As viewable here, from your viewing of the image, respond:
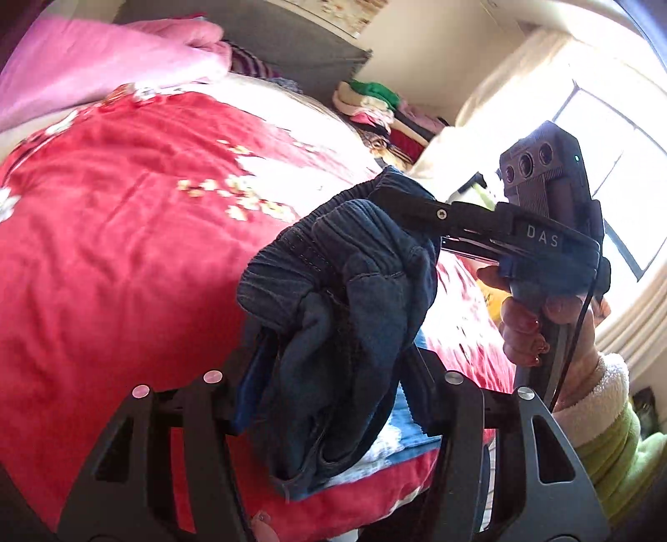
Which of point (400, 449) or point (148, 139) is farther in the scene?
point (148, 139)

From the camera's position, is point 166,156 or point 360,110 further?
point 360,110

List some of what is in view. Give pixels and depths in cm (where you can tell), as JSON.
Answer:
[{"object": "pants", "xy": [342, 317], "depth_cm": 9.8}, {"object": "window", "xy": [617, 167]}]

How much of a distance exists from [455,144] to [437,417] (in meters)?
2.020

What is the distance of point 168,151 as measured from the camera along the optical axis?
254 millimetres

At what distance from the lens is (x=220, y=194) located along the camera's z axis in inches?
11.11

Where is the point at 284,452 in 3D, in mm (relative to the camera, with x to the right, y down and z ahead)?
(-23, 91, 98)

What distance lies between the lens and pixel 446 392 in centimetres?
6.7

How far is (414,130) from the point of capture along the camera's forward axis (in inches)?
66.88

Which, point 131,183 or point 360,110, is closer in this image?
point 131,183

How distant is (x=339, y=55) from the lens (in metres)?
1.552

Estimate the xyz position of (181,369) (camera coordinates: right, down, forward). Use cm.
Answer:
(-10.2, 7.0, 14.1)

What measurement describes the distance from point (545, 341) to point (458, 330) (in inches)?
10.96

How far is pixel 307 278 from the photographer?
10.3 cm

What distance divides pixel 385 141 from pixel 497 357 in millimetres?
1595

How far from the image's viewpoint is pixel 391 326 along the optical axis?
0.088 metres

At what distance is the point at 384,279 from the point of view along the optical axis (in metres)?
0.091

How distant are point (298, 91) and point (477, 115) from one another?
134.0 centimetres
